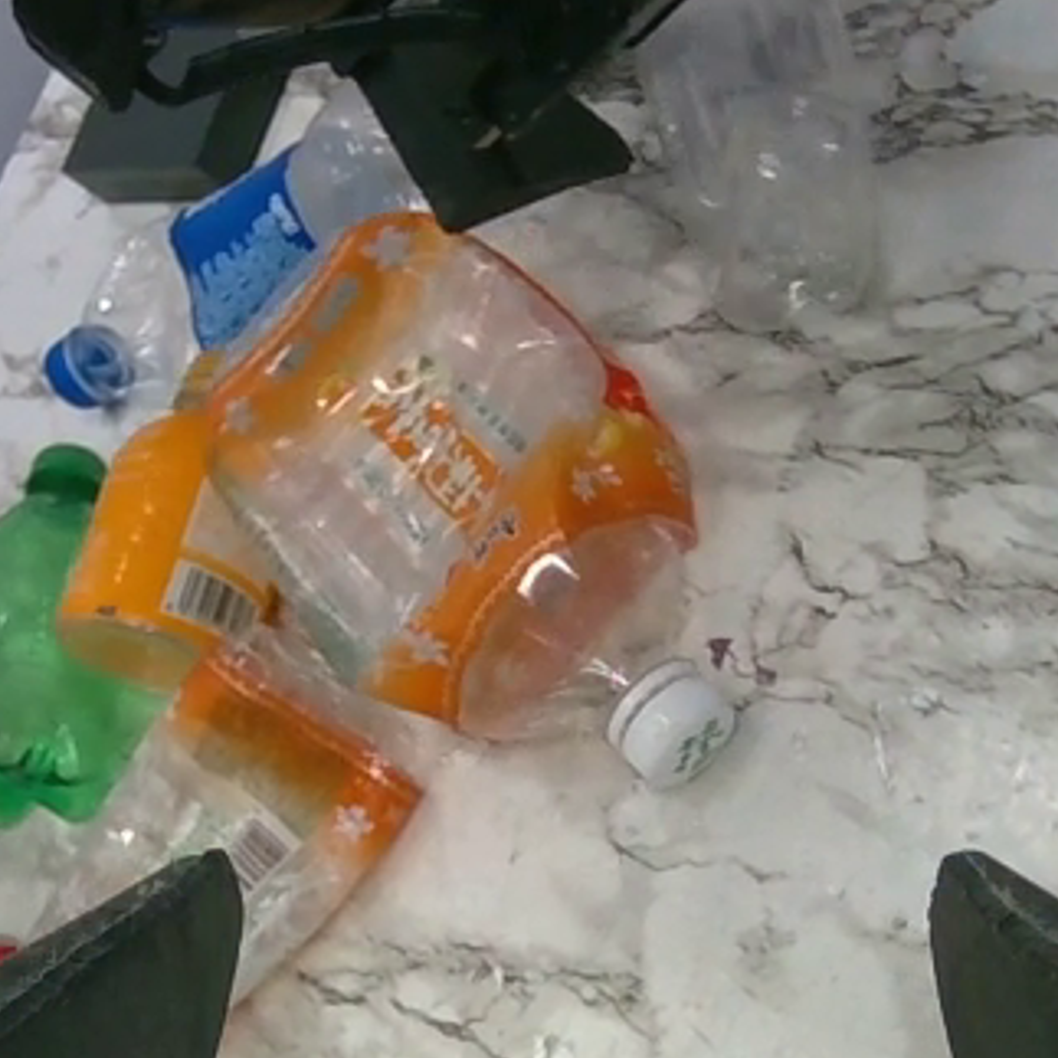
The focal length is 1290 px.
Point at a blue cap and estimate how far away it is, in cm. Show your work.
Position in the image: (90, 375)
Opposite edges: (52, 388), (128, 350)
Size in the image = √((128 - 52)² + (388 - 350)²) = 85 px
Actual size ≈ 3.4 cm
Depth = focal length × actual size / size in the image = 1290 × 3.4 / 85 = 51.6 cm
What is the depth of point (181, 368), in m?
0.52
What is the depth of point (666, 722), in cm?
32.9
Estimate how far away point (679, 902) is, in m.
0.34
